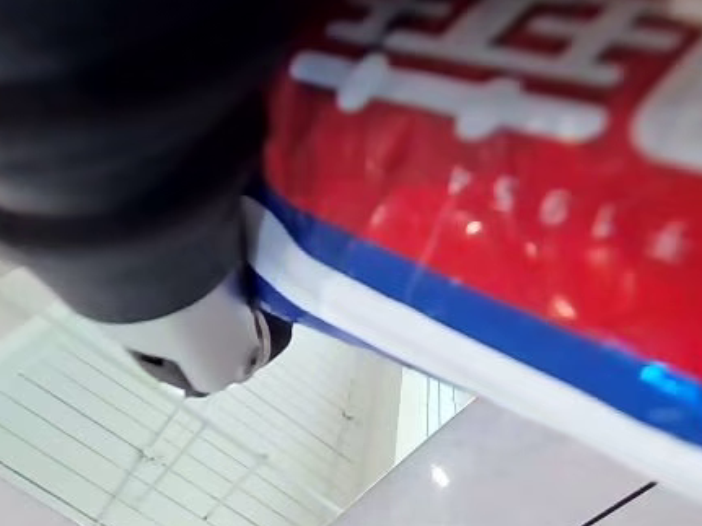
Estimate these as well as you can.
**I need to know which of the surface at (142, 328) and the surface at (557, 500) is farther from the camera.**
the surface at (557, 500)

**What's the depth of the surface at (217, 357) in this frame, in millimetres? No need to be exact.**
84 mm

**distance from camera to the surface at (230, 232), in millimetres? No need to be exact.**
61 mm

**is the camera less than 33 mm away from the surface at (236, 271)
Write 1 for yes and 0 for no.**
0

